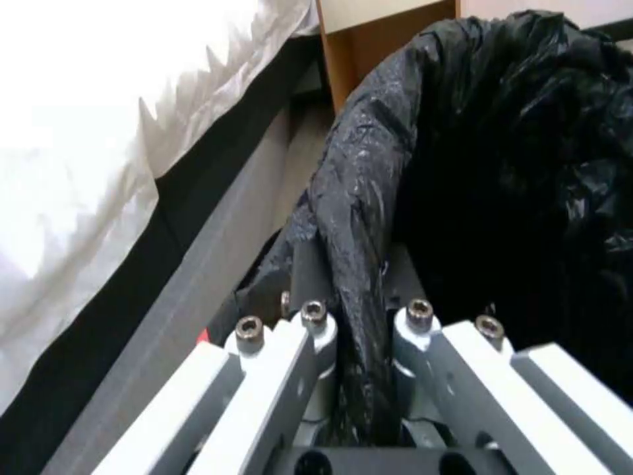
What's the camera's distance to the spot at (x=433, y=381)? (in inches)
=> 3.4
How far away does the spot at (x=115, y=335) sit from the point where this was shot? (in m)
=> 0.429
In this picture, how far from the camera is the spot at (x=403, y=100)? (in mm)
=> 127
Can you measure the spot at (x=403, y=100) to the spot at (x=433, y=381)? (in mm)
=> 81
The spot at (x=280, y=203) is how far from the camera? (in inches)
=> 37.9
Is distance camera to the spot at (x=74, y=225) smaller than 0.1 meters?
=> No.
